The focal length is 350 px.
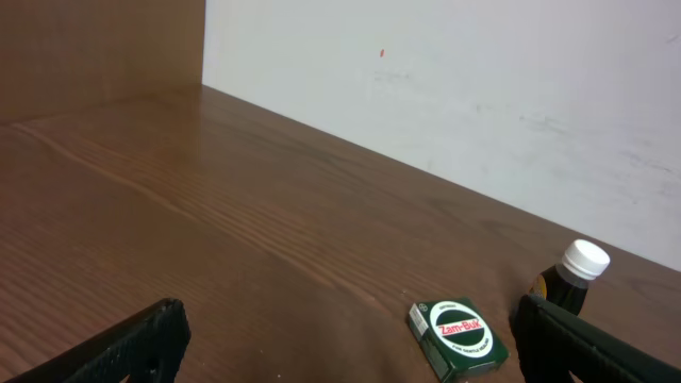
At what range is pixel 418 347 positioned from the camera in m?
0.300

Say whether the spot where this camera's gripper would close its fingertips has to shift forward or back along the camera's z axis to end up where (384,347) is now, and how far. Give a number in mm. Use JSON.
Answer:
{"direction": "forward", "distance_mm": 197}

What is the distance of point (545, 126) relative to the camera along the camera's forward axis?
1.713 ft

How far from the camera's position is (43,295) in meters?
0.256

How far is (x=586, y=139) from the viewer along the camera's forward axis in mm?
509

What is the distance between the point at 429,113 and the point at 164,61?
479 mm

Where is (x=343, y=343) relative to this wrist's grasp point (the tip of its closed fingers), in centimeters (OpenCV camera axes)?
(0.1, 9.1, 19.0)

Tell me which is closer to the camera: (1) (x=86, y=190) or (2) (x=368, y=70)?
(1) (x=86, y=190)

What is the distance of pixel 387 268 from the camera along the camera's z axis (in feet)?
1.239

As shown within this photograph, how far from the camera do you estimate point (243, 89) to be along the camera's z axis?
0.693 meters

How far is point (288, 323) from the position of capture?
28.9cm

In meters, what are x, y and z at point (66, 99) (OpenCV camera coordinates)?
(-0.399, -0.134, 0.492)

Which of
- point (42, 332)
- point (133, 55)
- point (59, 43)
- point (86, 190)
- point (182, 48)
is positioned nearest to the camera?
point (42, 332)

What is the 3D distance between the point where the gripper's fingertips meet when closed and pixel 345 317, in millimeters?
227

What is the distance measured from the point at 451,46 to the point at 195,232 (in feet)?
1.470

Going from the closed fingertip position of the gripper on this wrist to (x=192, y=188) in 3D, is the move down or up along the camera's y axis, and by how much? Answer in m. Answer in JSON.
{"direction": "up", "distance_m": 0.038}

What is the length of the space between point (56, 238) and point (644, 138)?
71.2 centimetres

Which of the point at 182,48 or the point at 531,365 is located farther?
the point at 182,48

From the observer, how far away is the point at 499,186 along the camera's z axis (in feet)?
1.920

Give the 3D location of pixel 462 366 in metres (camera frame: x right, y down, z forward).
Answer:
(0.092, 0.134, 0.265)

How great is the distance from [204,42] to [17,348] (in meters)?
0.612

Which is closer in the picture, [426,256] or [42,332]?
[42,332]

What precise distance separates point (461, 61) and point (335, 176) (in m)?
0.262

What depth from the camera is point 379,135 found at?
24.68 inches

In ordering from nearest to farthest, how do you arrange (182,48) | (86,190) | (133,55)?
(86,190), (133,55), (182,48)

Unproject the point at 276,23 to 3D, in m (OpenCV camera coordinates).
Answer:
(-0.120, -0.301, 0.613)

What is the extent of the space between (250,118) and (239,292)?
0.404 meters
